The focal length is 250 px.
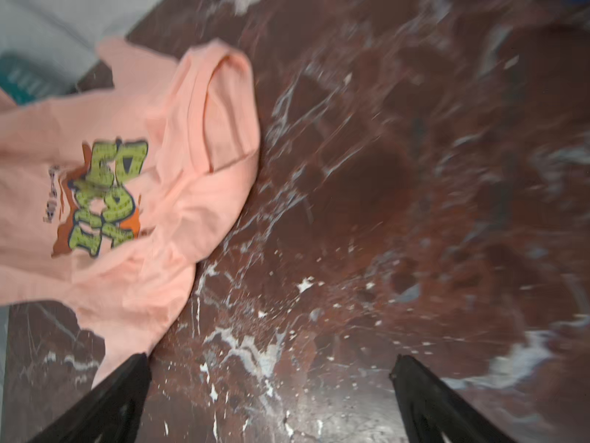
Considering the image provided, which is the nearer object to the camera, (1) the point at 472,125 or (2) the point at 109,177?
(1) the point at 472,125

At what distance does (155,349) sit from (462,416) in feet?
1.021

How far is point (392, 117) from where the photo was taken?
19.7 centimetres

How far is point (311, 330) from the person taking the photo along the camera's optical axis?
0.205 m

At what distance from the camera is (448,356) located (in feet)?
0.552

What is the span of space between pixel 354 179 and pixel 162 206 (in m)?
0.233

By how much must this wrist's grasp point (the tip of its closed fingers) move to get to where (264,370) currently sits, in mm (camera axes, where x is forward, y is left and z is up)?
(125, 16, -72)

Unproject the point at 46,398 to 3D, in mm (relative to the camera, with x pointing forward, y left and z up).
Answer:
(377, 423, -282)

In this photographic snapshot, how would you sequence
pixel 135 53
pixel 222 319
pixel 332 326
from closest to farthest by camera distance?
pixel 332 326
pixel 222 319
pixel 135 53

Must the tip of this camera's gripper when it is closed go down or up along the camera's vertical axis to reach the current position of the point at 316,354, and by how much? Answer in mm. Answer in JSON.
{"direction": "down", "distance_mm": 48}

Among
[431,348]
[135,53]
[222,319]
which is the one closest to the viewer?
[431,348]

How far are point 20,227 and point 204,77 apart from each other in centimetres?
39.5

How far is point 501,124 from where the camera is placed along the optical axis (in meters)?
0.171

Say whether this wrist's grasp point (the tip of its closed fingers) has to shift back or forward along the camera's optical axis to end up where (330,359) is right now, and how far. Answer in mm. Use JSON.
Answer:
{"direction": "forward", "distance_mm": 103}

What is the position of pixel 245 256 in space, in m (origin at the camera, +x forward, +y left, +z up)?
(0.239, 0.050, -0.032)

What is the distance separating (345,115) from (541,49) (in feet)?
0.380

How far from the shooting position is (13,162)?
35.8cm

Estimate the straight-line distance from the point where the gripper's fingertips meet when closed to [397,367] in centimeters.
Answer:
4.9

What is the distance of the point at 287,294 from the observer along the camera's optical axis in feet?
0.710

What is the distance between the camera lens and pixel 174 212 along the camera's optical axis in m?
0.278

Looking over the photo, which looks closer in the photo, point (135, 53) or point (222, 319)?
point (222, 319)

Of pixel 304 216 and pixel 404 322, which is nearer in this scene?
pixel 404 322

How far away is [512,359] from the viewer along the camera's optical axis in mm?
157

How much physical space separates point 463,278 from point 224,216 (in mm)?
195

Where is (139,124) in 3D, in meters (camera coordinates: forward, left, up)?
(0.337, 0.224, 0.131)

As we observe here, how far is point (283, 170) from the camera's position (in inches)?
9.11

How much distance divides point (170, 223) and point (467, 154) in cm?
27.1
